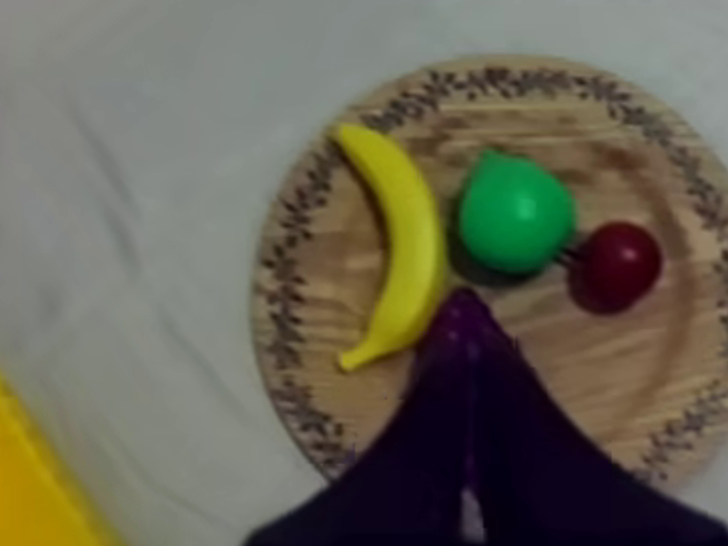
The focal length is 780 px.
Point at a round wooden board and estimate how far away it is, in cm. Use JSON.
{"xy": [644, 370], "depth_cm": 46.5}
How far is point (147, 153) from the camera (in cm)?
52.9
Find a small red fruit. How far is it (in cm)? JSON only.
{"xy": [616, 259], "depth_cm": 44.8}
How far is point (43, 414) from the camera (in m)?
0.457
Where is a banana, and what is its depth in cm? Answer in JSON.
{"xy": [416, 267], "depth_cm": 45.8}
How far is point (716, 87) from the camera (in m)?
0.545
